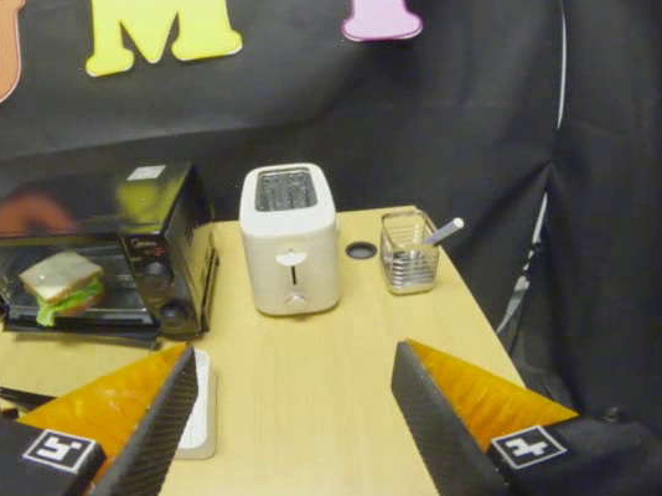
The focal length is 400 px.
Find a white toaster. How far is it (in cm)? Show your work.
Position in the image: (288, 201)
Opposite edges: (244, 244), (337, 234)
Apparent size = sqrt((337 - 244)**2 + (244 - 234)**2) = 94 px
Physical size ~ 11.3 cm
Distance = focal length * physical size / apparent size = 400 * 11.3 / 94 = 48.1 cm
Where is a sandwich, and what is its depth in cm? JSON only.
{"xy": [61, 278], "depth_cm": 50.0}
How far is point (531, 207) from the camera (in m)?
0.879
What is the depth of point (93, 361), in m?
0.460
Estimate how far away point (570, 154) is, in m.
0.750
